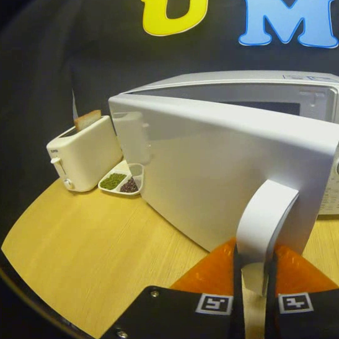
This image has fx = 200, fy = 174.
The wooden table near [101, 259] and the door handle near [265, 222] are 35 cm apart.
The depth of the spot at [245, 63] is 56 cm.
The spot at [210, 212] lies at a distance from the spot at [155, 252] of about 18 cm.
Of the two, the door handle near [265, 222] and the wooden table near [101, 259], the one nearest the camera is the door handle.
Between the spot at [230, 210] and the spot at [147, 104], the one lying at greater depth is the spot at [147, 104].
In this image, the depth of the spot at [111, 56] is roughly 76 cm.
From the lens, the spot at [285, 209] is about 9 cm away.
In camera coordinates, the spot at [155, 252] has a depth of 32 cm.
